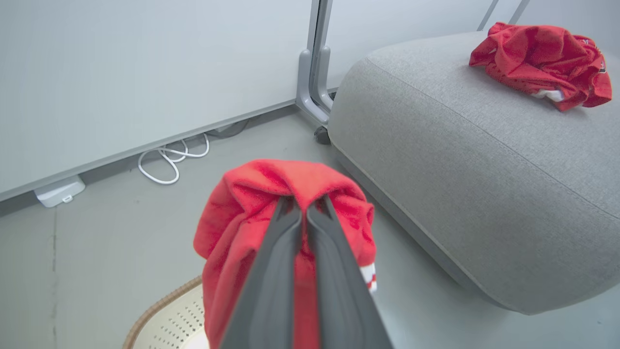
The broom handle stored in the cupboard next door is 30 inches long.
Need the camera-distance difference: the point at 132,142 minus the sofa at 460,169. Answer in a sentence. -> Taking the sofa at 460,169 as the reference, the point at 132,142 is farther away by 21.7 centimetres.
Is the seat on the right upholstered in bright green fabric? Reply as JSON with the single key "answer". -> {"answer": "no"}
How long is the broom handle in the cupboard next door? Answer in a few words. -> 30 inches
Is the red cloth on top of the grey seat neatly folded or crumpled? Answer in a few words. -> Crumpled in a heap
Does the gap between the lens and the point at 380,76 exceed 60 centimetres? Return a boolean. -> False
i need the depth for the point at 519,50
Answer in a sentence. -> Seen from the camera, the point at 519,50 lies at a depth of 34.0 centimetres.
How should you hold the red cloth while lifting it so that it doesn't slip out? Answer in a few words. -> Keep the jaws firmly closed
